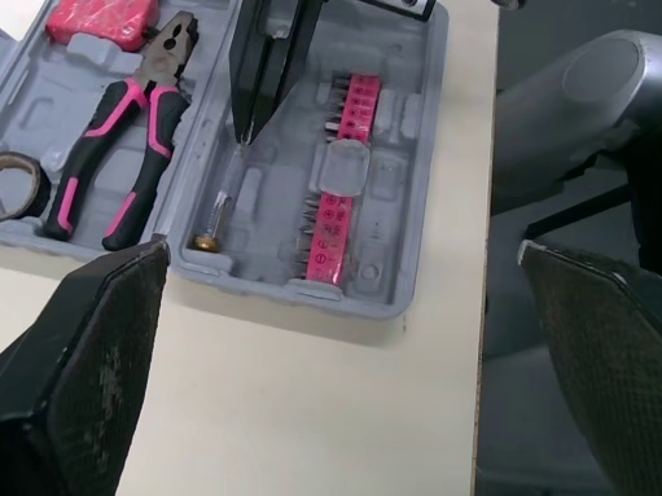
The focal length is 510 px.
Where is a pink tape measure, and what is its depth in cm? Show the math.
Location: (102, 5)
Endpoints: (60, 1), (157, 12)
Size in the image = √((157 - 60)² + (12 - 1)²) = 98 px
Real size ≈ 6.0 cm
Distance from the camera = focal length × real size / size in the image = 510 × 6.0 / 98 = 31.2 cm
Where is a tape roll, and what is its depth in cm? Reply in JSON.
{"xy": [4, 185], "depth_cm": 27.1}
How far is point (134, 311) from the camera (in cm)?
8.1
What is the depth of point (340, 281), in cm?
24.5
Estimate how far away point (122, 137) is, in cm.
28.1
